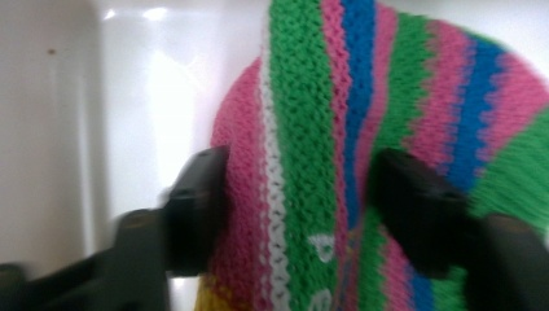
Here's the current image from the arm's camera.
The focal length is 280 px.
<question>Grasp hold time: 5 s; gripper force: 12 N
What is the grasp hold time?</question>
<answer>5 s</answer>
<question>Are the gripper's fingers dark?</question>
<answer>Yes, the gripper's fingers are dark.</answer>
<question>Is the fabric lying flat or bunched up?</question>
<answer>It is bunched up between the gripper's fingers.</answer>
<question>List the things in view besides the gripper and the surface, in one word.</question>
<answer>Knitwear</answer>
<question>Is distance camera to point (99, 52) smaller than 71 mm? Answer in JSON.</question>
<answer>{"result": false}</answer>
